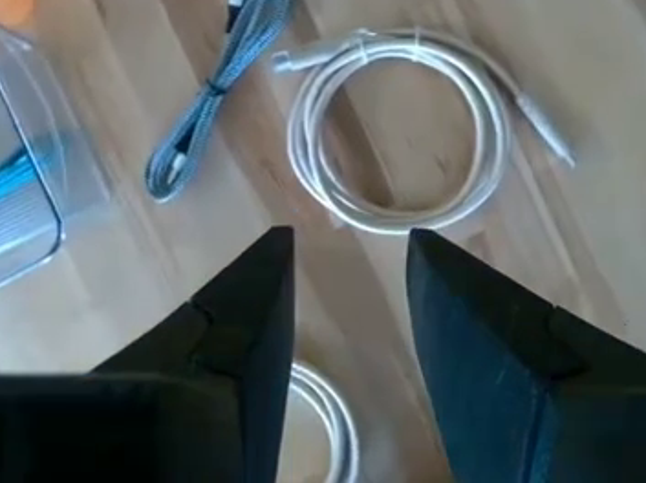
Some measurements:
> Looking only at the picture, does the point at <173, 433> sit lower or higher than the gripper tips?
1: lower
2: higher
1: lower
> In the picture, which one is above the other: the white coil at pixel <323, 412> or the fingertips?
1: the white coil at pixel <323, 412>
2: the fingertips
2: the fingertips
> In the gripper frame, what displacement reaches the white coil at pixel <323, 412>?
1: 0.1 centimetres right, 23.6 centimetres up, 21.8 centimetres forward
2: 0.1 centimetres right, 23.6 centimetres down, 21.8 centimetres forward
2: 0.1 centimetres right, 23.6 centimetres down, 21.8 centimetres forward
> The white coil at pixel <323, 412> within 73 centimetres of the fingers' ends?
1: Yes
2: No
1: Yes
